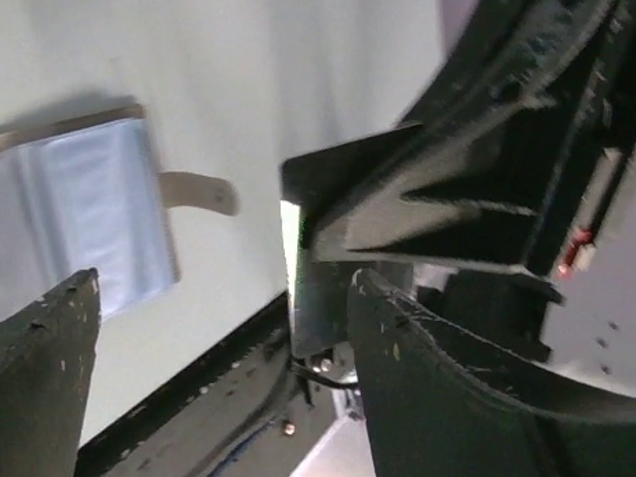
what is distance of the surface at (x=150, y=64) to the camera
I need it in cm. Format: JSON
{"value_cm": 32}

Let me know the depth of the surface at (x=555, y=85). I need it in cm. Format: JSON
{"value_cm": 20}

Which sits closer to the camera, the surface at (x=3, y=3) or the surface at (x=503, y=468), in this frame? Format: JSON
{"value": "surface at (x=503, y=468)"}

If I drew a straight line from the surface at (x=3, y=3) to the surface at (x=120, y=375), how long would it be? I need it in cm. Format: JSON
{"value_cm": 20}

Give the depth of the surface at (x=573, y=179) relative to the camera. I need it in cm. Format: JSON
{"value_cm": 21}

I need to know if the surface at (x=111, y=299) is closer than 66 cm to the camera. Format: JSON
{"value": true}

Where along the depth axis is the surface at (x=120, y=375), counting from the camera? I need it in cm. Format: JSON
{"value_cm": 32}

What's the as-the-crow-flies distance from the surface at (x=150, y=64) to the surface at (x=573, y=179)? I need it in cm. Format: JSON
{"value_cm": 22}

